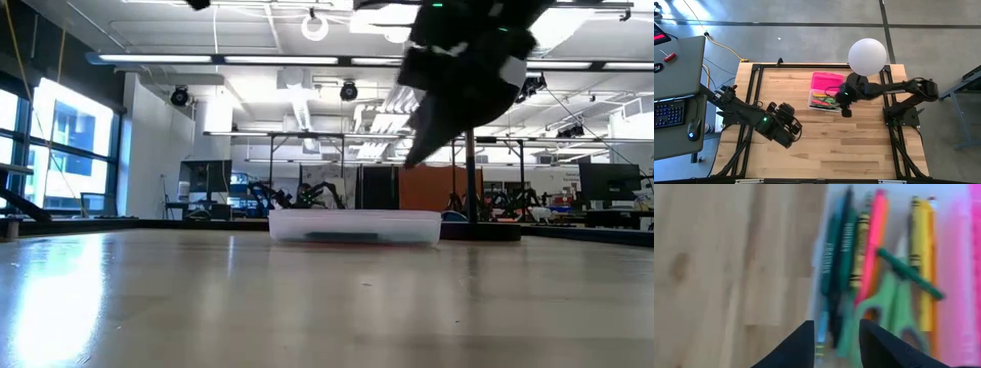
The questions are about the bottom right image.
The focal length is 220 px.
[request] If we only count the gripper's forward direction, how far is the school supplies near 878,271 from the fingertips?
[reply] Something like 11.2 cm.
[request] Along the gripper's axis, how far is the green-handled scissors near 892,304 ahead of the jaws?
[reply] Around 8.7 cm forward.
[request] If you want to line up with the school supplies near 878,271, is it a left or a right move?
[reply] The school supplies near 878,271? right.
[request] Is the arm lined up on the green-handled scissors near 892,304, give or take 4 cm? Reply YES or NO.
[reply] NO
